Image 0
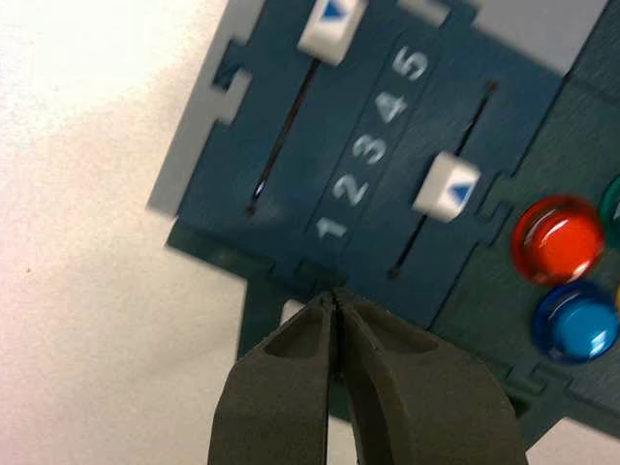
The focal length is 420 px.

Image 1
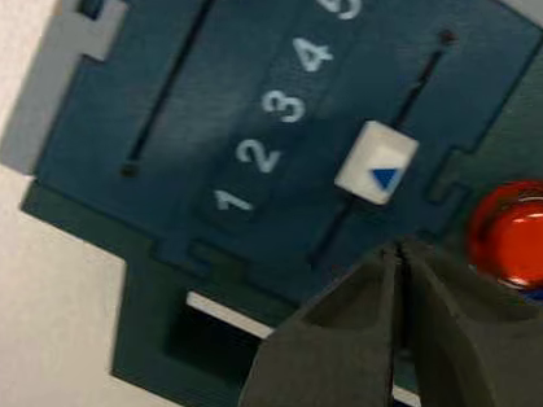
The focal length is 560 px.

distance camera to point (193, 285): 0.165 meters
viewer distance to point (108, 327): 0.276 meters
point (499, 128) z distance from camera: 0.141 meters
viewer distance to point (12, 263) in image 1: 0.269 meters
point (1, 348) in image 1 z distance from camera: 0.285 meters
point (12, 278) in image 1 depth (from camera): 0.272 meters
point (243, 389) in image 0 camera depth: 0.074 meters
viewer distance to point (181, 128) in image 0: 0.215 meters
